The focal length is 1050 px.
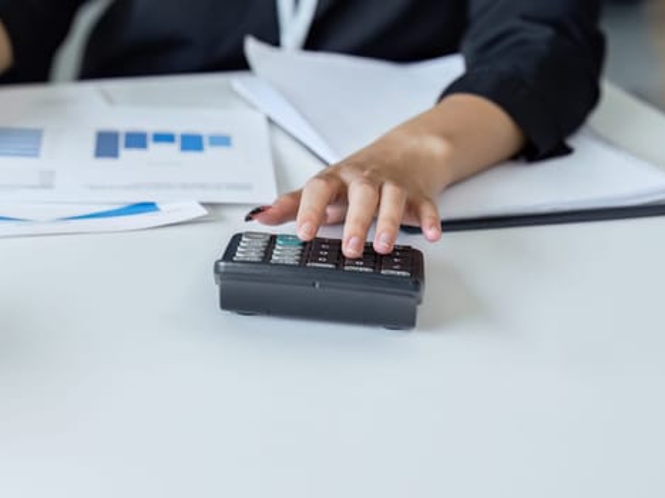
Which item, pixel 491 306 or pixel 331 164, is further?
pixel 331 164

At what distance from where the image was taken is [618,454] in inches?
18.3

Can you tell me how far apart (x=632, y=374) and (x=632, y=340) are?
35 millimetres

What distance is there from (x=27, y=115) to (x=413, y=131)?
316 mm

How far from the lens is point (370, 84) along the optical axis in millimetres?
909

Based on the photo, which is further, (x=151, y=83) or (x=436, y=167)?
(x=151, y=83)

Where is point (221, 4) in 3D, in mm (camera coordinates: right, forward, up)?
(-113, 1063, 248)

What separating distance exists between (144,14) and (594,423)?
757 millimetres

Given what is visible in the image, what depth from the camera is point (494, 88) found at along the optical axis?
2.62 feet

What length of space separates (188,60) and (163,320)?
1.96 feet

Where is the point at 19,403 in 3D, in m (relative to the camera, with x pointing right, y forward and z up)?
(-0.14, 0.48, -0.07)

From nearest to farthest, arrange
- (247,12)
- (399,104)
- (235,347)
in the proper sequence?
(235,347) → (399,104) → (247,12)

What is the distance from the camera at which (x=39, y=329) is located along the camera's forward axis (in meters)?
0.54

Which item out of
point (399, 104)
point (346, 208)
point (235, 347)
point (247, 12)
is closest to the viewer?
point (235, 347)

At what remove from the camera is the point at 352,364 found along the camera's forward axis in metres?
0.52

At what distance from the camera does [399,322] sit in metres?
0.55

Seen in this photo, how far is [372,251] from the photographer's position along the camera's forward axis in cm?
58

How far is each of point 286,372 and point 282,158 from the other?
30 cm

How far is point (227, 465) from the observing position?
17.5 inches

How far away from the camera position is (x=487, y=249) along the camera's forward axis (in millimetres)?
649

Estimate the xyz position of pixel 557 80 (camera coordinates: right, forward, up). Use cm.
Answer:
(18, 83, 13)

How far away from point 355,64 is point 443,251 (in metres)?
0.36

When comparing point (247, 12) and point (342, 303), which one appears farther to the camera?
point (247, 12)
